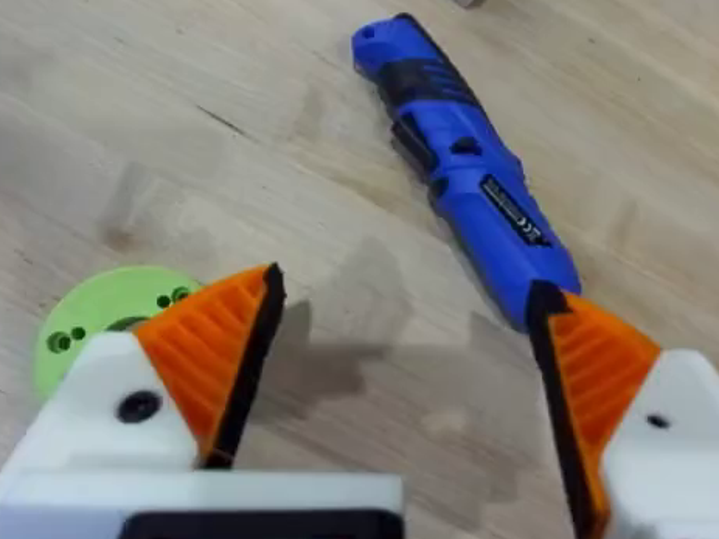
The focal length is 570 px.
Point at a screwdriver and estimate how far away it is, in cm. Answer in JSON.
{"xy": [465, 165], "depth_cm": 30.3}
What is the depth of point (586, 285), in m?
0.348
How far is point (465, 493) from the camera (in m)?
0.310
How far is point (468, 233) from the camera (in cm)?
30.8
